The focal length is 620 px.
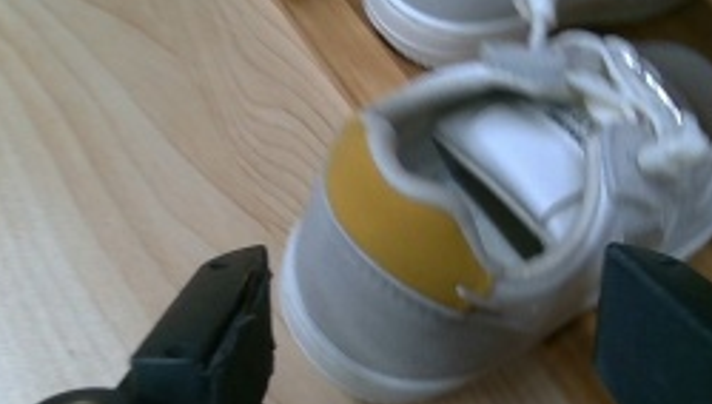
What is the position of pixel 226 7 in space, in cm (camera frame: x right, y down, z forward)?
(-5.0, -7.5, 24.8)

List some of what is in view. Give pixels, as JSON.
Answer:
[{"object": "shoe", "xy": [494, 226]}]

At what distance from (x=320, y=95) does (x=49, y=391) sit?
12.9cm

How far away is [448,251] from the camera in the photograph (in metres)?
0.131

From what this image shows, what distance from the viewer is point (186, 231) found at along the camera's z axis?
0.197m

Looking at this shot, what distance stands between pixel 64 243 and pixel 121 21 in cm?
9.4

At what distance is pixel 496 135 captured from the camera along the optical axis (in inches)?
6.24

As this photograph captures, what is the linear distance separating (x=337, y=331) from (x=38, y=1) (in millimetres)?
181

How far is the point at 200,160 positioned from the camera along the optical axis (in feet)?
0.691

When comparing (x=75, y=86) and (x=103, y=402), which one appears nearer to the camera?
(x=103, y=402)

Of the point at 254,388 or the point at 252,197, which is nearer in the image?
the point at 254,388

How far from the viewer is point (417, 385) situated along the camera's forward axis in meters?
0.156

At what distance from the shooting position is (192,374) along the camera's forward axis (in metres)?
0.068

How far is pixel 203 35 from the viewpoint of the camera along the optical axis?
239 millimetres

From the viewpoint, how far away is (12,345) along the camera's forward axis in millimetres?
175

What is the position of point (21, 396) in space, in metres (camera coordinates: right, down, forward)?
(-0.091, 0.053, 0.168)

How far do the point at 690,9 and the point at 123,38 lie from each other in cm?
23.0

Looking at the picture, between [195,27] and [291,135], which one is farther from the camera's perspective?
[195,27]
